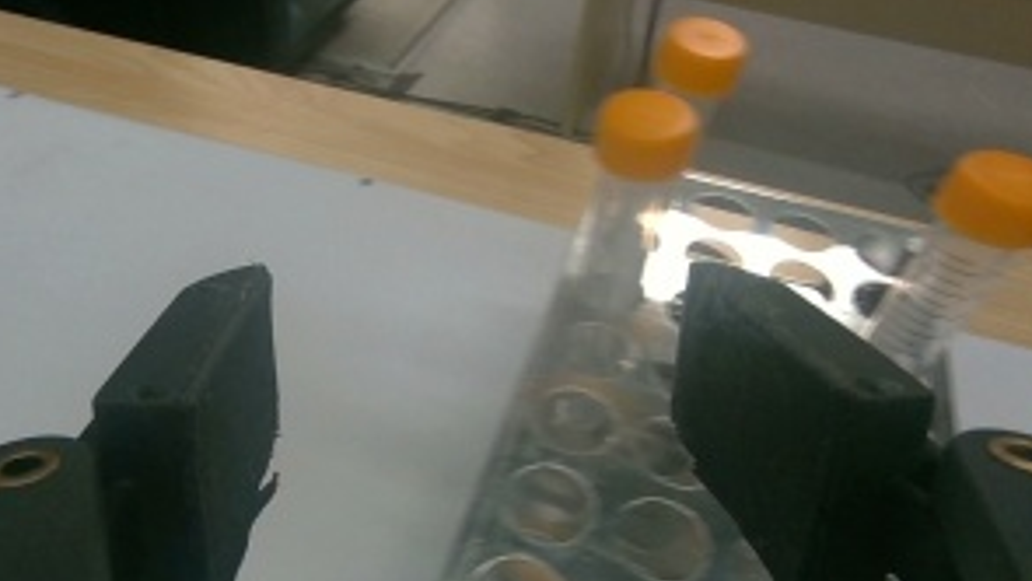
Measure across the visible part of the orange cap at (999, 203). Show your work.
Actual size ≈ 1.9 cm
Edges: (982, 239), (1022, 158)
Apparent size = √((1022 - 982)² + (239 - 158)²) = 90 px
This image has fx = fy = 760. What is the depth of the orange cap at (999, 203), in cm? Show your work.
Distance = focal length × actual size / apparent size = 760 × 1.9 / 90 = 16.0 cm
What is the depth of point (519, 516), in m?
0.16
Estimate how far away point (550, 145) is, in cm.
41.7
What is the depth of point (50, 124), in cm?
37.9
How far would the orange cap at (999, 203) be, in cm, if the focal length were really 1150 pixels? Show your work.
Distance = focal length × actual size / apparent size = 1150 × 1.9 / 90 = 24.3 cm
